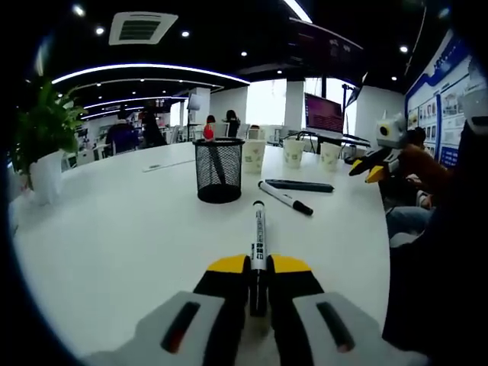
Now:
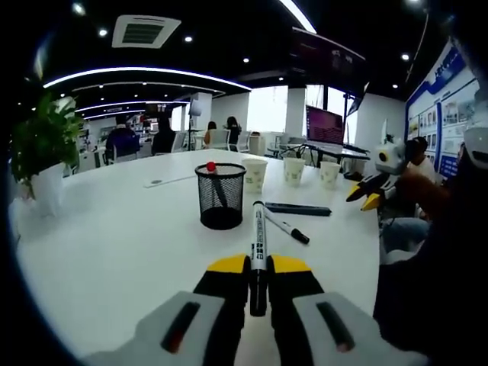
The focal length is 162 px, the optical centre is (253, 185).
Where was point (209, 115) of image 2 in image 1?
[208, 109]
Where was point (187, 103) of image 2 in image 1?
[186, 98]
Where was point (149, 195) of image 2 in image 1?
[146, 178]
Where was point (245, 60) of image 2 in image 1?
[243, 54]
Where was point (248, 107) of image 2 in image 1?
[247, 100]
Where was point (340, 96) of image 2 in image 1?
[339, 86]
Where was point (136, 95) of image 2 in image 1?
[133, 92]
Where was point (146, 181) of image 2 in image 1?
[144, 167]
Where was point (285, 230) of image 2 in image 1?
[286, 203]
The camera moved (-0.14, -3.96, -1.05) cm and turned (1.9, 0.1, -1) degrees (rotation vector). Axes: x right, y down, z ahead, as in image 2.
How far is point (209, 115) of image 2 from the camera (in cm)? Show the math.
Match in image 1: (208, 109)
Lens distortion: too large to triangulate
Estimated depth ≈ 568.1 cm
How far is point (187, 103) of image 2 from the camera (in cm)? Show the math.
Match in image 1: (186, 98)
Lens distortion: too large to triangulate
Estimated depth ≈ 514.1 cm
